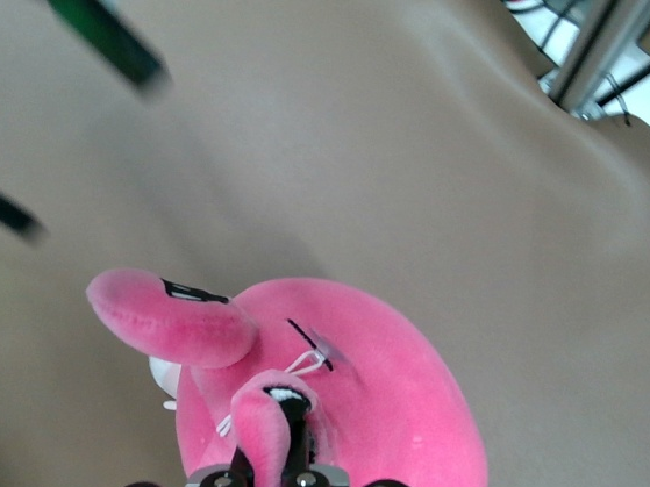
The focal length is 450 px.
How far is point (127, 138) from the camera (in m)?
0.682
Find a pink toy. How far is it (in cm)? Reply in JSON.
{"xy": [388, 417], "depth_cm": 17.8}
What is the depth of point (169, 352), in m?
0.165
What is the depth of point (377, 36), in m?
0.617
